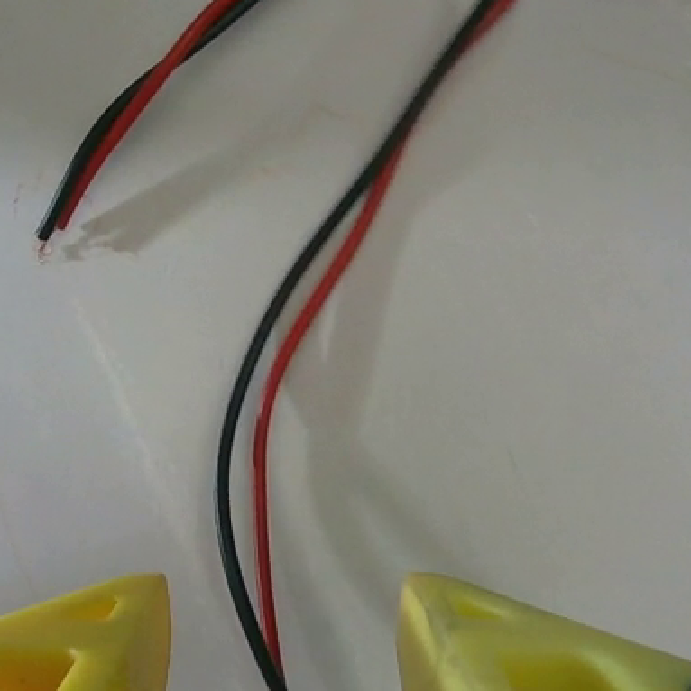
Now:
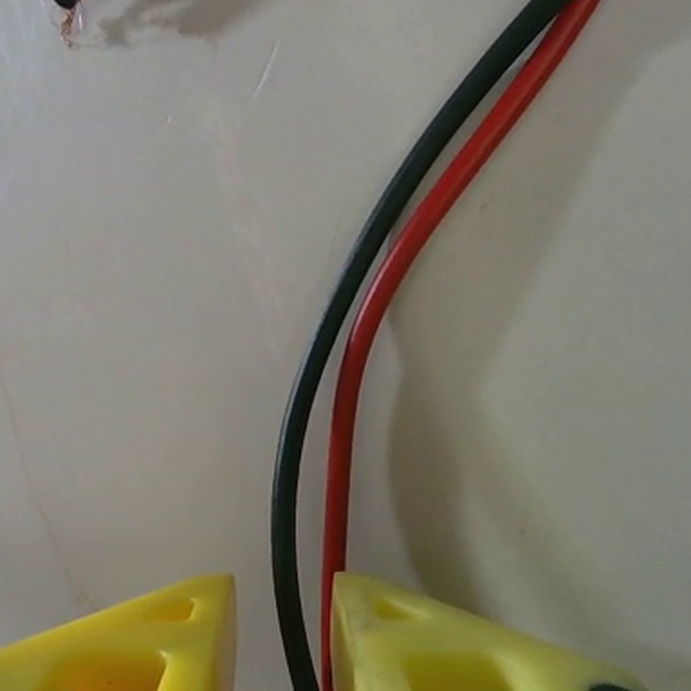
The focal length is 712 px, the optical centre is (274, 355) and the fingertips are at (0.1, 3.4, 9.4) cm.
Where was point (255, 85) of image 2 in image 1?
[164, 275]
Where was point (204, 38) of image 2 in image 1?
[130, 252]
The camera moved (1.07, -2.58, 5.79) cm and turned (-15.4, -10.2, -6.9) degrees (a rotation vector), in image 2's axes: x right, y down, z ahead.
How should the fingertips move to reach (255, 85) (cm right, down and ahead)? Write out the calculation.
In image 1: (164, 275)
Lens distortion: small
Without the rotation = (164, 275) rotated by (15.4, 10.2, 6.9) degrees = (312, 66)
Disparity in x = 312 - 255 = 57 px
Pixels from centre = 312 - 274 = 38 px
Depth = (focal length * move right - pixels from centre * move ahead) / disparity = (712 * 1.07 - 38 * 5.79) / 57 = (761.84 - 220.02) / 57 = 541.82 / 57 = 9.5 cm
Right of the camera = (x - centre x) * depth / focal length = (255 - 274) * 9.5 / 712 = -0.3 cm
Down from the camera = (y - centre y) * depth / focal length = (85 - 355) * 9.5 / 712 = -3.6 cm
Offset = (right, down, depth) - fingertips = (-0.3, -3.6, 9.5) - (0.1, 3.4, 9.4) = (-0.4, -7.0, 0.1) cm
Is that point where the fingertips would close? no
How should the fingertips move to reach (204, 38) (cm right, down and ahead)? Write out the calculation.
In image 1: (130, 252)
Lens distortion: small
Without the rotation = (130, 252) rotated by (15.4, 10.2, 6.9) degrees = (279, 37)
Disparity in x = 279 - 204 = 75 px
Pixels from centre = 279 - 274 = 5 px
Depth = (focal length * move right - pixels from centre * move ahead) / disparity = (712 * 1.07 - 5 * 5.79) / 75 = (761.84 - 28.95) / 75 = 732.89 / 75 = 9.8 cm
Right of the camera = (x - centre x) * depth / focal length = (204 - 274) * 9.8 / 712 = -1.0 cm
Down from the camera = (y - centre y) * depth / focal length = (38 - 355) * 9.8 / 712 = -4.4 cm
Offset = (right, down, depth) - fingertips = (-1.0, -4.4, 9.8) - (0.1, 3.4, 9.4) = (-1.1, -7.8, 0.4) cm
Is that point where the fingertips would close? no
